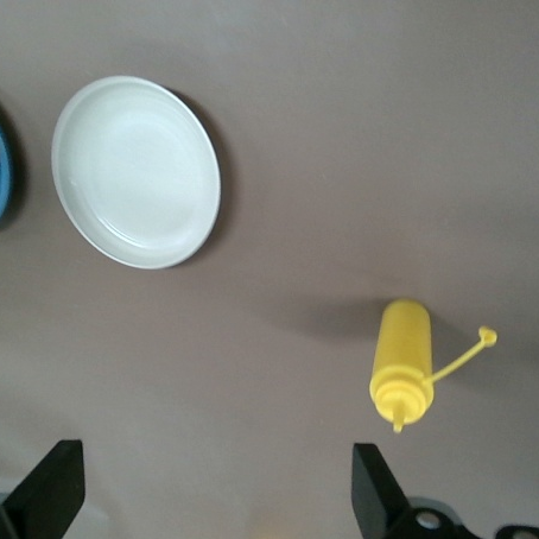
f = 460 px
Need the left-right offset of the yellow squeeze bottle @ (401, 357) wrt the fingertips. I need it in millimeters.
The side offset from the fingertips to the yellow squeeze bottle @ (401, 357) works out to 132 mm to the right.

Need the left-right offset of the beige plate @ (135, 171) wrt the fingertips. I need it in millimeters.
The side offset from the fingertips to the beige plate @ (135, 171) works out to 113 mm to the left.

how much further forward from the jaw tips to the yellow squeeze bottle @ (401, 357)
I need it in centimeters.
Only counting the approach direction, the yellow squeeze bottle @ (401, 357) is forward of the fingertip plane by 19.9 cm.

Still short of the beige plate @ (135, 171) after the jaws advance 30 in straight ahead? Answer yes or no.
No

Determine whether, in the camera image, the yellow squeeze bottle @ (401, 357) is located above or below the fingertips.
In the camera image, the yellow squeeze bottle @ (401, 357) is above the fingertips.

